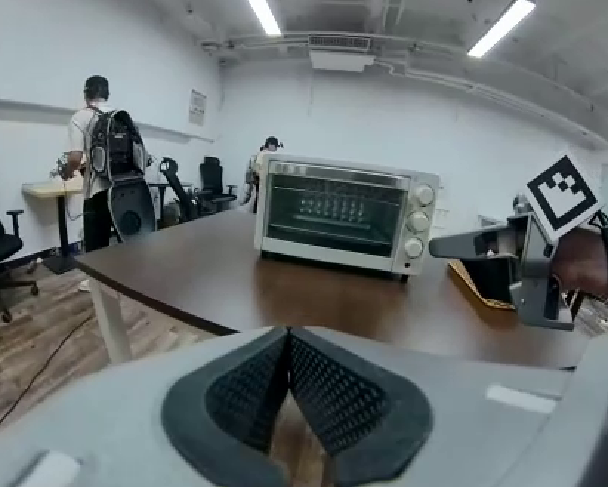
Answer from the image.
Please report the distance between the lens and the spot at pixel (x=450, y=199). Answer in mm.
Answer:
3575
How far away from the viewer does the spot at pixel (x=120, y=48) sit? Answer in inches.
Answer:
57.4
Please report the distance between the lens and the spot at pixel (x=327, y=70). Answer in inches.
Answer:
129.4
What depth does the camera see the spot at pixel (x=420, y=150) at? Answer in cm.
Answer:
344.2
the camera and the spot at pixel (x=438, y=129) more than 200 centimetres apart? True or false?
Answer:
True.
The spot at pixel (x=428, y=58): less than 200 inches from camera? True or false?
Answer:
True.
